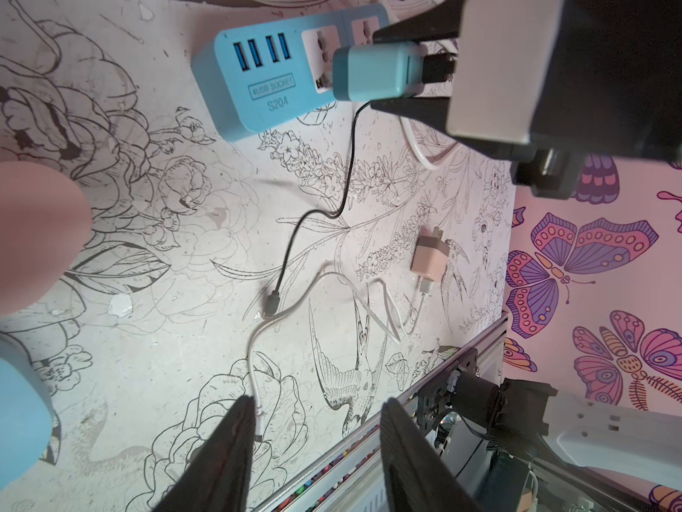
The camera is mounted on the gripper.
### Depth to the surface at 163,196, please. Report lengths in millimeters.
156

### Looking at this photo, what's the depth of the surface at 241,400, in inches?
3.5

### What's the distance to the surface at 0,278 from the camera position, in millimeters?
99

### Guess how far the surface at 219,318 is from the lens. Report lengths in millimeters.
190

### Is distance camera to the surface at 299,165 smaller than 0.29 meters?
yes

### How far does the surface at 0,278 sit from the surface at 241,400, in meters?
0.104

